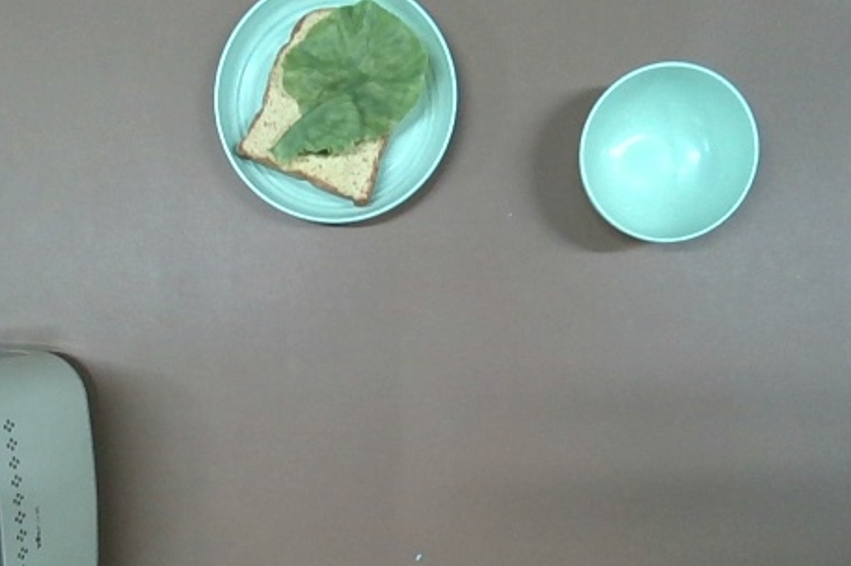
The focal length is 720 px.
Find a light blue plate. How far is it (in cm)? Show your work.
Location: (421, 140)
Endpoints: (215, 97), (457, 97)
Size in the image = 457 - 215 = 242 px
Physical size ≈ 19.9 cm
Depth = focal length * physical size / size in the image = 720 * 19.9 / 242 = 59.2 cm
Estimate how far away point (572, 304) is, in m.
0.618
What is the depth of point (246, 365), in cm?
63.6
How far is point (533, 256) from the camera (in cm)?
61.5
